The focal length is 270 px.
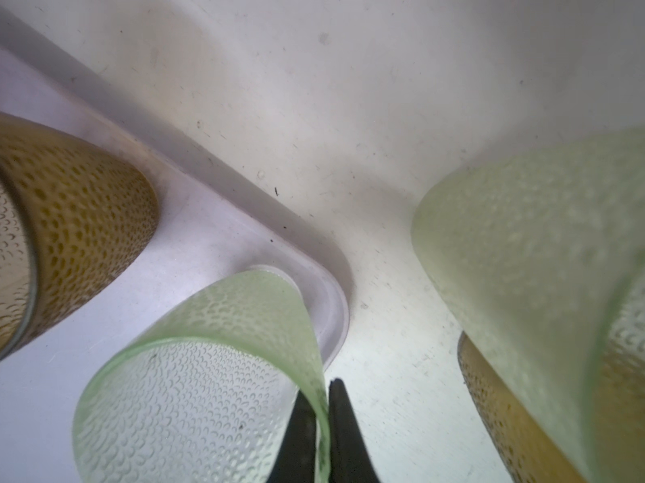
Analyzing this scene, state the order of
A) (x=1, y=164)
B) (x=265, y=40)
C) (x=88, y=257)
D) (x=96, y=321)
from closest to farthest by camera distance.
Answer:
(x=1, y=164)
(x=88, y=257)
(x=265, y=40)
(x=96, y=321)

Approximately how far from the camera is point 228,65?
12.9 cm

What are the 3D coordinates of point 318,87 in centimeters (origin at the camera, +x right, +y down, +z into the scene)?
(-0.2, -7.1, 13.2)

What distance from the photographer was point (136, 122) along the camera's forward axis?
0.133 m

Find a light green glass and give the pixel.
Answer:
(205, 376)

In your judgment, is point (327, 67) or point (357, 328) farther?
point (357, 328)

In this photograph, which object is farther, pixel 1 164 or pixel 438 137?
pixel 438 137

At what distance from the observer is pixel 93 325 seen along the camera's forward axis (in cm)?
15.2

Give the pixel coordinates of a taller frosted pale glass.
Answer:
[544,234]

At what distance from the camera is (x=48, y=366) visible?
158 millimetres

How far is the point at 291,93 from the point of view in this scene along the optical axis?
0.132 meters

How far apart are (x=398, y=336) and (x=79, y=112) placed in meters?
0.199

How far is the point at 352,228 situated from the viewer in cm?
14.8

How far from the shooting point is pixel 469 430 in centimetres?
18.0

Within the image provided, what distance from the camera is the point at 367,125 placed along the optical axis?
0.137 meters

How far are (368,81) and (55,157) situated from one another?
12.6 cm

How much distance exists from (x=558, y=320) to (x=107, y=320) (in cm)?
19.3

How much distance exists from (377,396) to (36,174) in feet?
0.605

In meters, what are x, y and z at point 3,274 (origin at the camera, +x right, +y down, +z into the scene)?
(-0.131, 0.013, 0.112)
